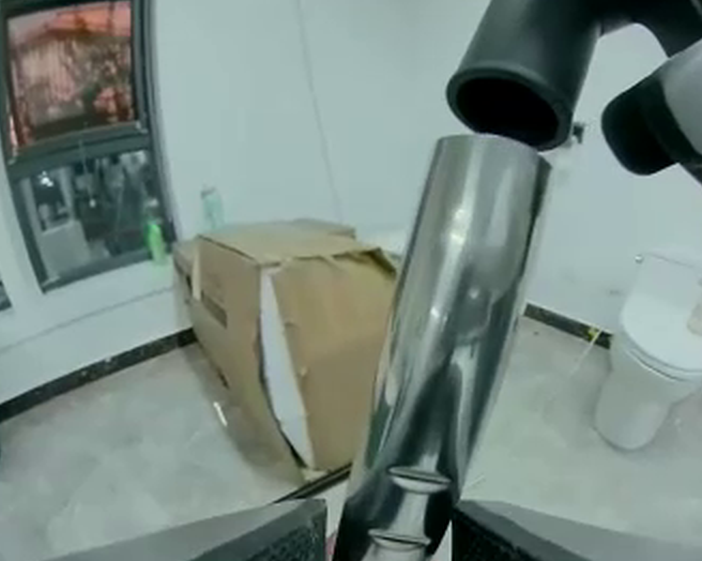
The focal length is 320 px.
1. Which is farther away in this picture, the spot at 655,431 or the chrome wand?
The spot at 655,431
